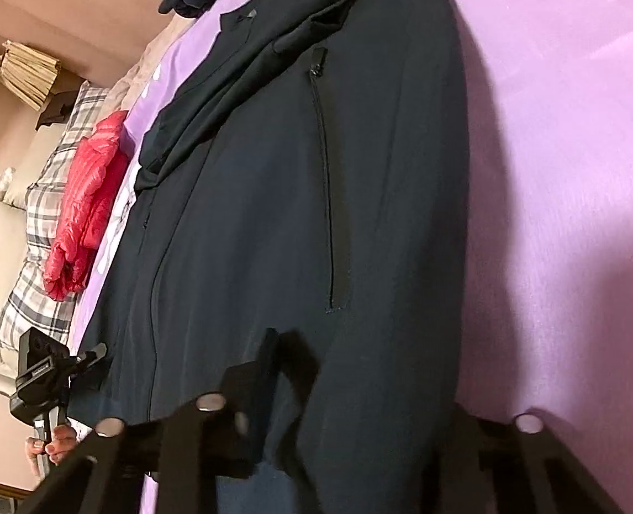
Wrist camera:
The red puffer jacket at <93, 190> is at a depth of 765 mm.
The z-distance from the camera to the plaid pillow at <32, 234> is 910 mm.
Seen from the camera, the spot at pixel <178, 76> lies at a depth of 676 mm.
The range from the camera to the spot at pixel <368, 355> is 82 mm.
